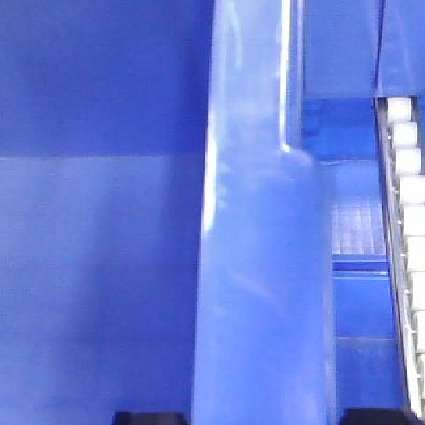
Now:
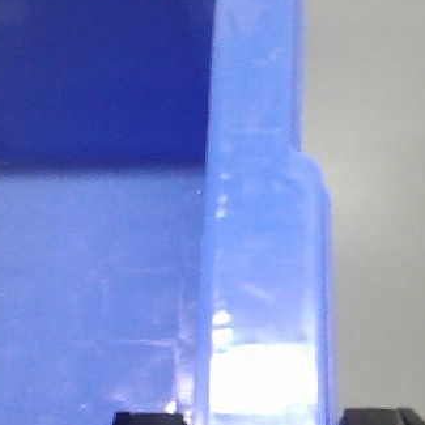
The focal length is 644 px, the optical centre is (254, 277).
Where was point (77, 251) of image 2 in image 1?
[78, 253]
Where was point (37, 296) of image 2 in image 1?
[37, 298]
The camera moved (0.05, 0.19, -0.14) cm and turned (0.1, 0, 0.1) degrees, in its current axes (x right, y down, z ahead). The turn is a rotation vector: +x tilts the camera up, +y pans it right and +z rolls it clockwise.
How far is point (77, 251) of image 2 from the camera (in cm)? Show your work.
In image 1: (78, 253)
Lens distortion: small
With the camera's turn undone = (78, 253) rotated by (-0.1, 0, -0.1) degrees = (78, 254)
Shift in y = 254 - 251 = 3 px, too small to triangulate
Depth by eye ≈ 30.0 cm
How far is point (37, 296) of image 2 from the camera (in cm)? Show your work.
In image 1: (37, 298)
Lens distortion: small
With the camera's turn undone = (37, 298) rotated by (-0.1, 0, -0.1) degrees = (37, 300)
Shift in y = 300 - 296 = 4 px, too small to triangulate
Depth by eye ≈ 29.3 cm
